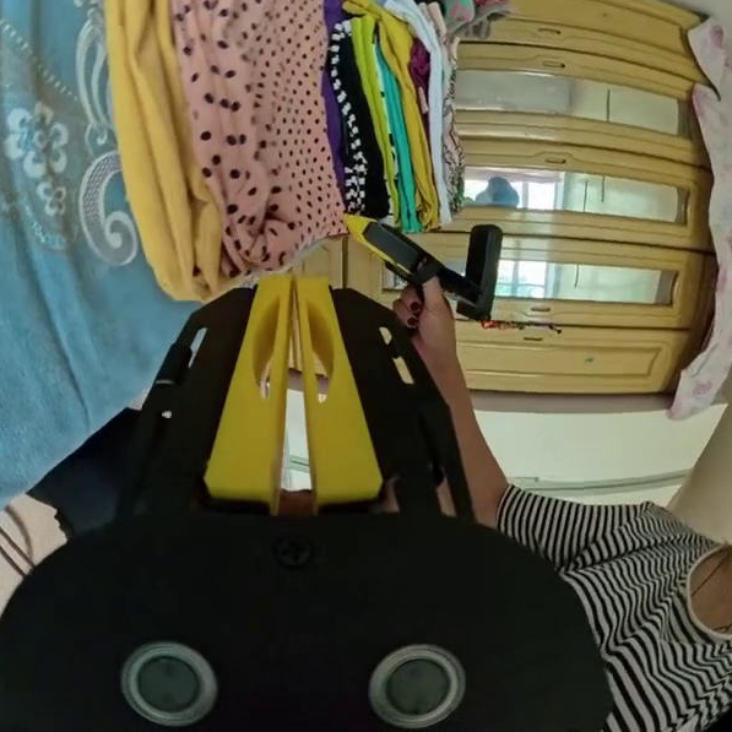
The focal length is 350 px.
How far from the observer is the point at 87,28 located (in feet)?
0.290

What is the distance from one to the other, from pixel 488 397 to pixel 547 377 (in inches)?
13.44

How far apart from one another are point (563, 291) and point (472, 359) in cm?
59.5

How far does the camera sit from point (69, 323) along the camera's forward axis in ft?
0.466

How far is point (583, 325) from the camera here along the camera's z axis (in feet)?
5.455

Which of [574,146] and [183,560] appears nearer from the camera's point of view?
[183,560]

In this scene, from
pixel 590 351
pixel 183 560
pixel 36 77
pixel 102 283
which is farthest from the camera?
pixel 590 351

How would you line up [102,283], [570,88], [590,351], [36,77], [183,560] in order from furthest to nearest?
[590,351]
[570,88]
[102,283]
[36,77]
[183,560]

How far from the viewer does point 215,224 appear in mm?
193

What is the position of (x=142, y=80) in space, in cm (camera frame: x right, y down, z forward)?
(-12.3, -16.1, 12.2)

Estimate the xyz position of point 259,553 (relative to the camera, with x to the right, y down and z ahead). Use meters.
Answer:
(-0.016, 0.032, 0.052)

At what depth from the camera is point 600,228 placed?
4.793 ft

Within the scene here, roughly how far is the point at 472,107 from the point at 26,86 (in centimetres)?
175.3

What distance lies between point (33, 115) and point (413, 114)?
0.521 m

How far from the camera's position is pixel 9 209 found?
9.0 centimetres

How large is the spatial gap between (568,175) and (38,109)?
1.892 meters

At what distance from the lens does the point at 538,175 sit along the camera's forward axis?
1418 mm

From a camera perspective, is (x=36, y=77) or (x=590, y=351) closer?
(x=36, y=77)

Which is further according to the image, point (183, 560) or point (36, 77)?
point (36, 77)

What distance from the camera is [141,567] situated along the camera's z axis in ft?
0.148

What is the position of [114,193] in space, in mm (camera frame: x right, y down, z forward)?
(-155, -104, 157)

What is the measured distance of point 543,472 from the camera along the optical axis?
79.88 inches

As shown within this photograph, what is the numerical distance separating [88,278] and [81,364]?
0.052 meters
